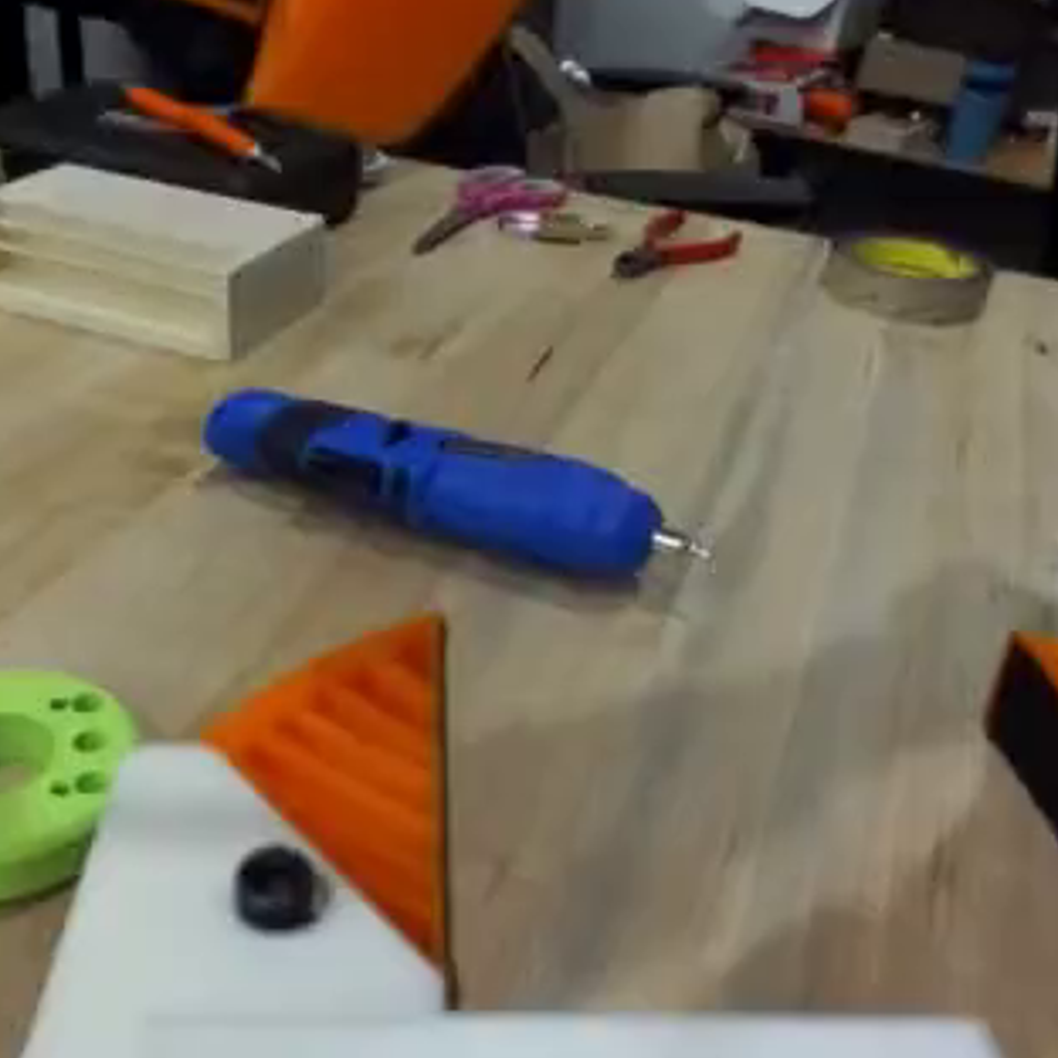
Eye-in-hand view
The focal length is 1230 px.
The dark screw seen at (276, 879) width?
The width of the dark screw seen at (276, 879) is 1.1 cm.
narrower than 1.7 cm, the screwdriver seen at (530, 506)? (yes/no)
no
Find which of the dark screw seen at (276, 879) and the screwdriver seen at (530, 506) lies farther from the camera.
Between the dark screw seen at (276, 879) and the screwdriver seen at (530, 506), the greater distance from the camera belongs to the screwdriver.
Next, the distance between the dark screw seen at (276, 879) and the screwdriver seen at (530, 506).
distance from the dark screw seen at (276, 879) to the screwdriver seen at (530, 506) is roughly 35.1 cm
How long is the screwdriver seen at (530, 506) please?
The physical length of the screwdriver seen at (530, 506) comes to roughly 22.9 cm.
